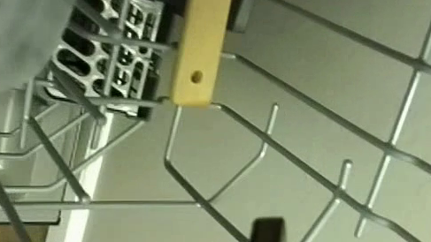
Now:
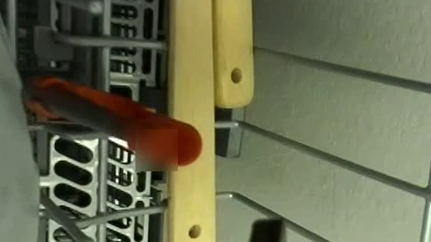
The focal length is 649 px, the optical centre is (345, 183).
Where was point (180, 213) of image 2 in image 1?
[186, 57]
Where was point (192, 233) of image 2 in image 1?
[194, 78]
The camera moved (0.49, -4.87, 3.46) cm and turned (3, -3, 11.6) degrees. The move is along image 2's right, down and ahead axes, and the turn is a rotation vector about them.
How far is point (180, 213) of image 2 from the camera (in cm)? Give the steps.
In image 1: (186, 57)
Lens distortion: small
Corrected for the turn = (186, 57) rotated by (-3, 3, -11.6) degrees = (204, 123)
Disparity in y = 123 - 213 = -90 px
Pixels from centre = 123 - 183 = -60 px
Depth = (focal length × move down - pixels from centre × move ahead) / disparity = (649 × (-4.87) - (-60) × 3.46) / (-90) = (-3160.63 - (-207.6)) / (-90) = -2953.03 / (-90) = 32.8 cm
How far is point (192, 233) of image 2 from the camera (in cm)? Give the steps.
In image 1: (194, 78)
Lens distortion: small
Corrected for the turn = (194, 78) rotated by (-3, 3, -11.6) degrees = (216, 142)
Disparity in y = 142 - 233 = -91 px
Pixels from centre = 142 - 183 = -41 px
Depth = (focal length × move down - pixels from centre × move ahead) / disparity = (649 × (-4.87) - (-41) × 3.46) / (-91) = (-3160.63 - (-141.86)) / (-91) = -3018.77 / (-91) = 33.2 cm
